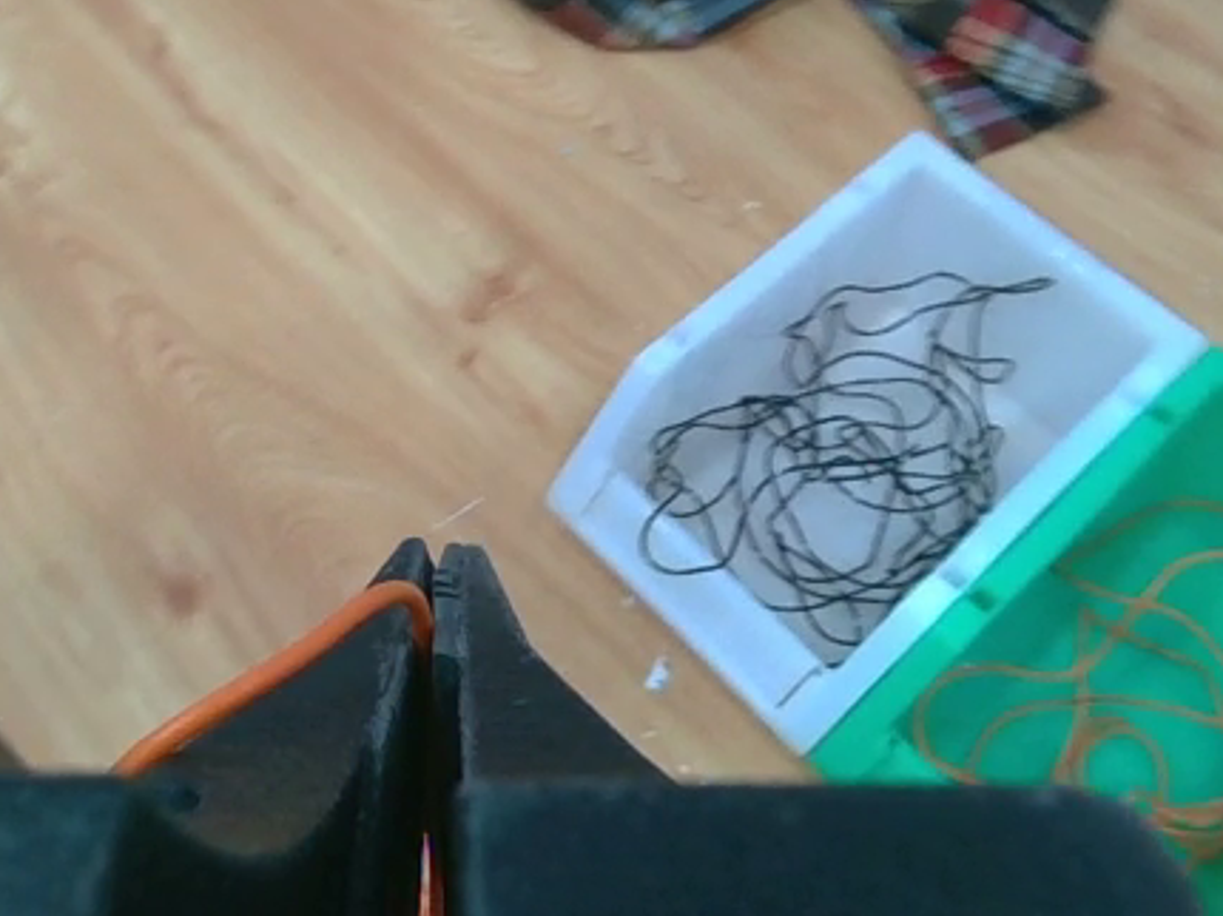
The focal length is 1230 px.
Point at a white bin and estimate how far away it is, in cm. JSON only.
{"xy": [1093, 342], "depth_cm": 40.9}
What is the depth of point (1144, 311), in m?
0.395
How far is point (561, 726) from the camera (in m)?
0.088
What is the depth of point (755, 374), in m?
0.457
